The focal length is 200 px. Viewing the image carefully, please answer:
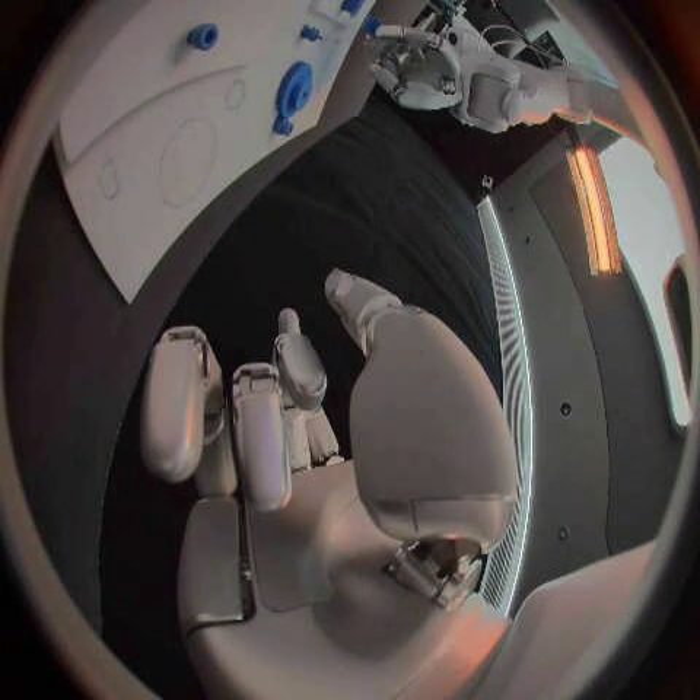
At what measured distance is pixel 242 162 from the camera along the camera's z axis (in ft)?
0.572

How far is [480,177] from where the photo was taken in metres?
1.818

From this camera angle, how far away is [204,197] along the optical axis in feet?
0.483

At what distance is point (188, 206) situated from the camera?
0.130 metres

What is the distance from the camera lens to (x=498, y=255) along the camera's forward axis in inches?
70.94

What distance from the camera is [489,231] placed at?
1.967m

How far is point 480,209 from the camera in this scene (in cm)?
214.3

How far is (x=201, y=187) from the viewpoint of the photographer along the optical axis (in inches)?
5.27

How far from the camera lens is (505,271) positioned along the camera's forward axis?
1689 millimetres
